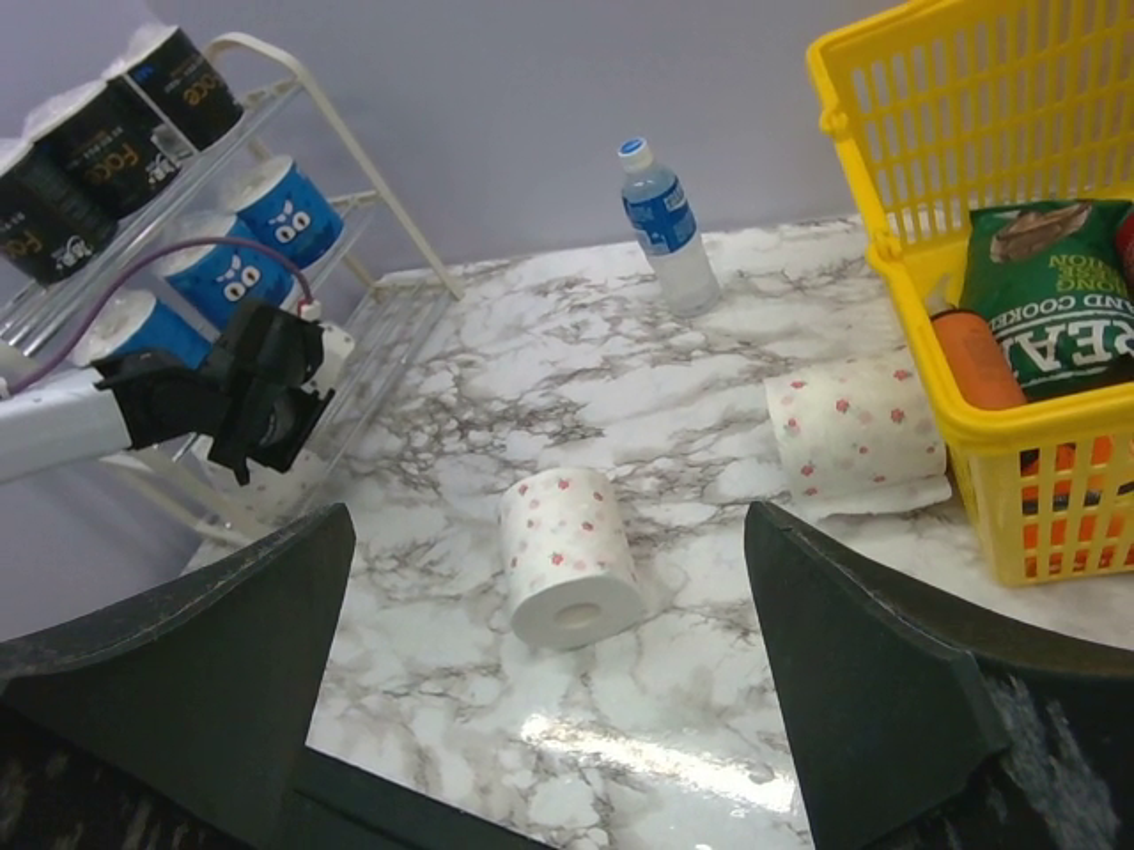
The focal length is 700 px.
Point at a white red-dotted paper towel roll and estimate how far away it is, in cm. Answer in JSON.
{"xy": [569, 565], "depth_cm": 53.5}
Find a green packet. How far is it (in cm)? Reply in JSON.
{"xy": [1046, 284], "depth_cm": 53.6}
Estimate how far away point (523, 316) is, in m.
0.947
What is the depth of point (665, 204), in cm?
70.1
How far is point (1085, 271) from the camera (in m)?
0.527
